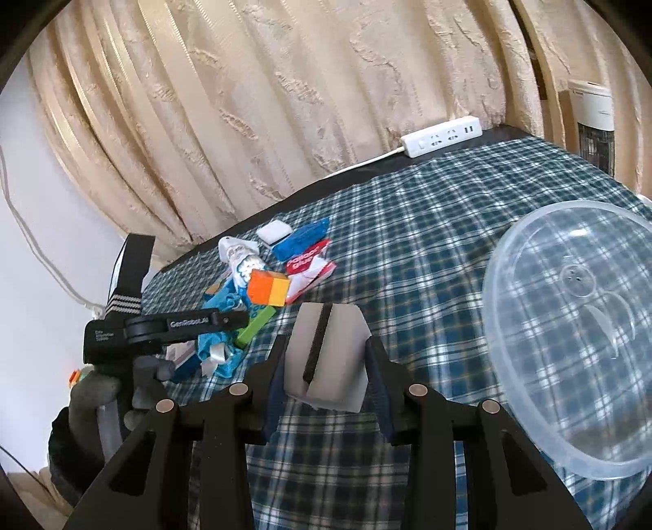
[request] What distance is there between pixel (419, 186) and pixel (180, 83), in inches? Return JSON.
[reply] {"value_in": 21.8}
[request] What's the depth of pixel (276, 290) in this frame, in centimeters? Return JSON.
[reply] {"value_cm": 27.3}
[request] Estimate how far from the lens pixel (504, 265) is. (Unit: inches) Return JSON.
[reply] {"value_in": 5.8}
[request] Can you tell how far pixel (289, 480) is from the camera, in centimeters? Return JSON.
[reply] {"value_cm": 13.5}
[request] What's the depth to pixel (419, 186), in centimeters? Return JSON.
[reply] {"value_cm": 34.9}
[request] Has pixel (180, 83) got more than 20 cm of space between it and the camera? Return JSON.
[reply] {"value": true}
